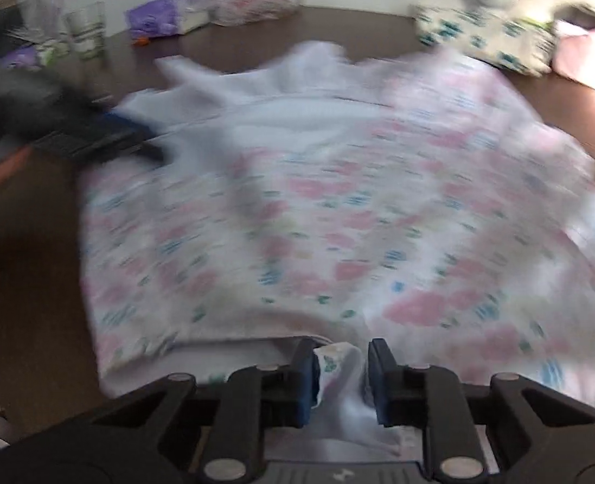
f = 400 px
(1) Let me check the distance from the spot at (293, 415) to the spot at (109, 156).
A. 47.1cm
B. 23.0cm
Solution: B. 23.0cm
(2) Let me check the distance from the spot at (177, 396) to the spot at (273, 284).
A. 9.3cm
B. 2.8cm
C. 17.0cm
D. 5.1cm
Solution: A. 9.3cm
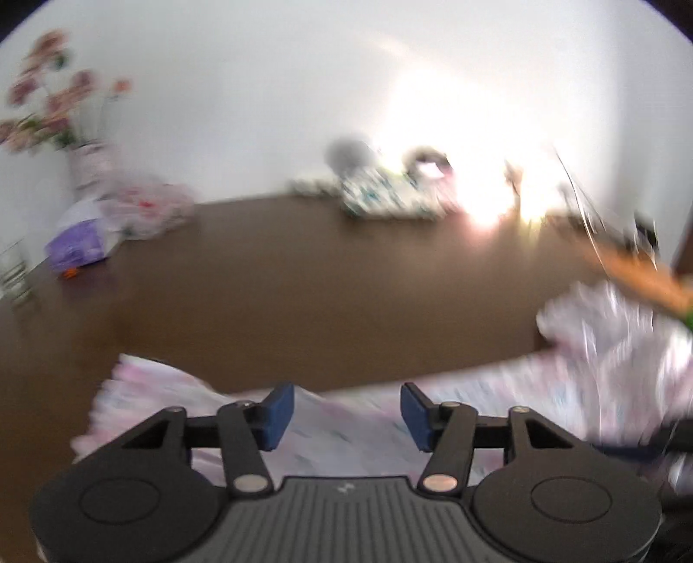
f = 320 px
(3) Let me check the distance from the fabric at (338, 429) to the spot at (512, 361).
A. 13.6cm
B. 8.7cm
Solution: A. 13.6cm
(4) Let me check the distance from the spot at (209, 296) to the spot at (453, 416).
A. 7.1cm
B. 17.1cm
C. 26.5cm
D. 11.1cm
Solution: C. 26.5cm
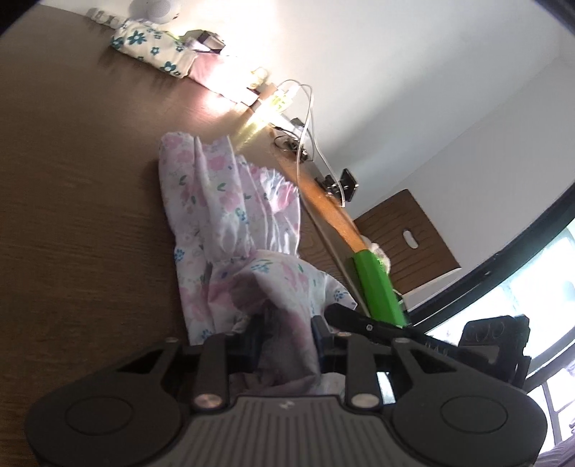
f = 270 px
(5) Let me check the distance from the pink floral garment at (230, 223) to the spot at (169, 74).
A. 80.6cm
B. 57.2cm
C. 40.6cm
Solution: C. 40.6cm
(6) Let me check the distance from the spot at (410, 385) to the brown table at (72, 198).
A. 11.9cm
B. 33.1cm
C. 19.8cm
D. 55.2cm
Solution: C. 19.8cm
